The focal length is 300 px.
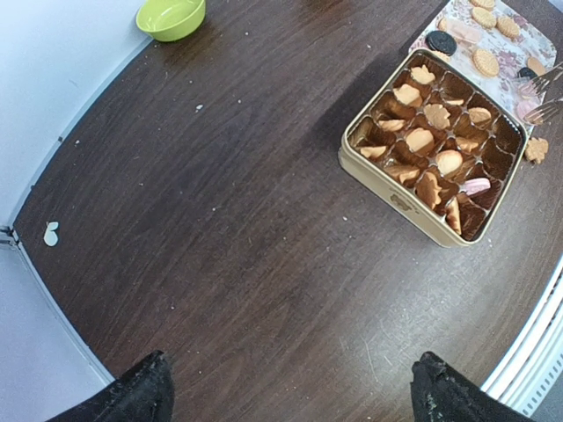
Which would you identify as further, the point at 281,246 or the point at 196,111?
the point at 196,111

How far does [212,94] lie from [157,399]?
369 mm

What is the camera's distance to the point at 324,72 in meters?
0.358

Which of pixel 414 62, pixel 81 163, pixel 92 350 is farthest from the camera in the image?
pixel 81 163

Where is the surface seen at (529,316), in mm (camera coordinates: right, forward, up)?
(325, 296, -131)

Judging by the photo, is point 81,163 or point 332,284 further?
point 81,163

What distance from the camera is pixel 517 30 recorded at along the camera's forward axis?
0.341 m

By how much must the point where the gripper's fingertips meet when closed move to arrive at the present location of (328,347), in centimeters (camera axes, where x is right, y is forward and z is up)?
(4.3, 21.9, -9.1)

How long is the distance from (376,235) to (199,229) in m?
0.206

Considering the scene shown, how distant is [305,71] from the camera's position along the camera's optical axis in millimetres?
360

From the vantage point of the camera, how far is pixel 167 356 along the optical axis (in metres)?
0.320

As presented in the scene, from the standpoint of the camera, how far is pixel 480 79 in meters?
0.331

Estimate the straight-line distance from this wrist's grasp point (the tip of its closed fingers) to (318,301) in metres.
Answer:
0.232

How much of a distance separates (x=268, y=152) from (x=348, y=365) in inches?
10.50

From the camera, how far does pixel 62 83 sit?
13.02 inches

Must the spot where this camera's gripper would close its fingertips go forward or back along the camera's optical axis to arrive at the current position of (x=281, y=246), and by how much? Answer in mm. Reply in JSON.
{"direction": "forward", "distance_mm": 238}

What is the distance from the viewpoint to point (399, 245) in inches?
12.70

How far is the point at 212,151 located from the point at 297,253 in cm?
16.3

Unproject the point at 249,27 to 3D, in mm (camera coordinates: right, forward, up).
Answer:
(-60, 378, 289)

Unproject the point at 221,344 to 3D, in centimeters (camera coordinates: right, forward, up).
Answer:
(-8.0, 31.9, -14.5)

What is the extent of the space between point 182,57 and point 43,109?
0.238 meters

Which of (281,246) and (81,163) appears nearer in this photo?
(281,246)

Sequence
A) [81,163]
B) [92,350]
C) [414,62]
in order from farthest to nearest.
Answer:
[81,163]
[92,350]
[414,62]

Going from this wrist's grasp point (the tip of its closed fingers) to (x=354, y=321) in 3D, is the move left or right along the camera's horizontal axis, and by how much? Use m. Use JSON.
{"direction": "right", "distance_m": 0.071}

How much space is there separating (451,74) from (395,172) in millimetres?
156

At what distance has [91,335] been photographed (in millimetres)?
330

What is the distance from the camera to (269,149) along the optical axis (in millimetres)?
347
